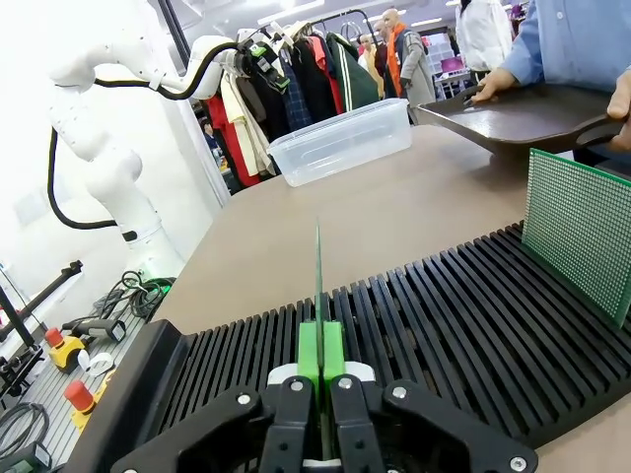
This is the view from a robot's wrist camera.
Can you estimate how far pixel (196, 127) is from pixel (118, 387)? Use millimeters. 2173 mm
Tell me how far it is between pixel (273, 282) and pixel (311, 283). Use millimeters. 55 mm
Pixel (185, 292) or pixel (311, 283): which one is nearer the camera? pixel (311, 283)
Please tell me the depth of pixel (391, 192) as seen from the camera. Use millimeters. 524 mm
